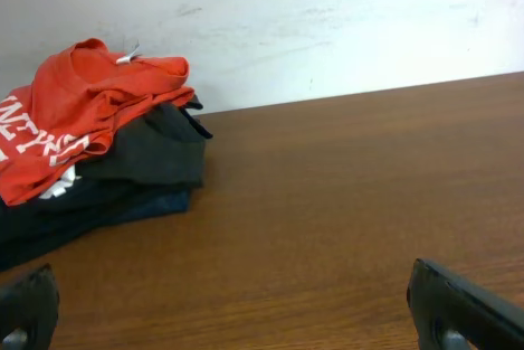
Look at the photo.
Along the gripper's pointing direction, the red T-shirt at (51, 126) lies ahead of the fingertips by 28.4 cm.
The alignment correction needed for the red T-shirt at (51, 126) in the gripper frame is 19.5 cm left and 7.2 cm down.
